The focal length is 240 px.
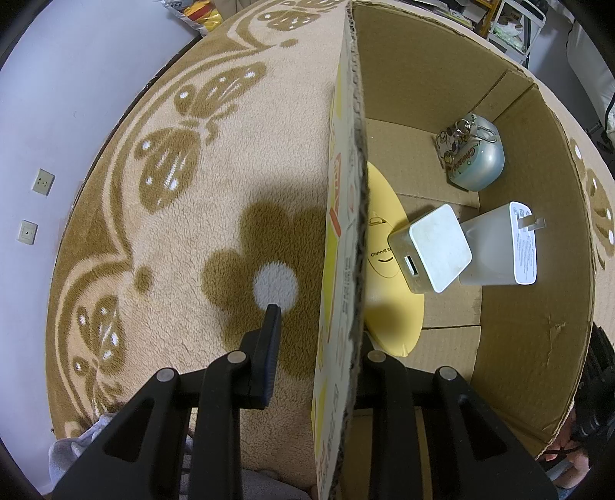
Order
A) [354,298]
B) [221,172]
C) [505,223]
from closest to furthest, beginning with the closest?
[354,298] < [505,223] < [221,172]

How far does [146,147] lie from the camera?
0.203 meters

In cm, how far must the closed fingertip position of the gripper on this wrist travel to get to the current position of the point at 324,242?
5.6

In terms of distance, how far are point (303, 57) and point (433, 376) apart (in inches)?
11.54

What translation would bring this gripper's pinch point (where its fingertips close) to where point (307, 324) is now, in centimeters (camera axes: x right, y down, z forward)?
(0.2, 1.5, 2.7)

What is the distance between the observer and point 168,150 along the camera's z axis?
0.198 m

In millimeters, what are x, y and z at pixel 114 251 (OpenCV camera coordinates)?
(-197, 1, 188)

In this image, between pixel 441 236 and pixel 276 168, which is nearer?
pixel 441 236

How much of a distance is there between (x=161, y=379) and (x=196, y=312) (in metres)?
0.107

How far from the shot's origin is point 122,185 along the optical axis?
0.198 metres

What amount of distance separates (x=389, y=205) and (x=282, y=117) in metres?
0.121

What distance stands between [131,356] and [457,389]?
0.771 feet

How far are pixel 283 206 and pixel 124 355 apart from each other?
20.0 cm

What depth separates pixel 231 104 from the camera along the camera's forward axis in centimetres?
19.7

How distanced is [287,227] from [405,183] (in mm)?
96

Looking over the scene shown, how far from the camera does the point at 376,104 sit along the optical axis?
15.4cm

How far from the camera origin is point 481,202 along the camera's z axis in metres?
0.161

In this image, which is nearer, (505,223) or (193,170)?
(505,223)

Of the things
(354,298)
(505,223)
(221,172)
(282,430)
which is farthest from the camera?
(221,172)

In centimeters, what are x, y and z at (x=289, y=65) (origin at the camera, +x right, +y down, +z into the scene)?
(-1.6, -20.1, 19.9)

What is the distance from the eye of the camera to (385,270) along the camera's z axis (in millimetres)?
149

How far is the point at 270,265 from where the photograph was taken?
0.165 metres

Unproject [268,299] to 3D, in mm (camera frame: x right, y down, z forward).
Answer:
(-25, 33, 162)

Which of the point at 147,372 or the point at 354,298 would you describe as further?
the point at 147,372

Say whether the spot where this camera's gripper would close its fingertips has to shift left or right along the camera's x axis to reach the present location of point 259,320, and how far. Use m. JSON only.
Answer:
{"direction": "left", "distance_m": 0.031}

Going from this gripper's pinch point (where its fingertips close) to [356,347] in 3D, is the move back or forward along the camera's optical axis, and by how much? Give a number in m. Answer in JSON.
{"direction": "back", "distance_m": 0.083}

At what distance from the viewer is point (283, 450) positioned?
0.141 m
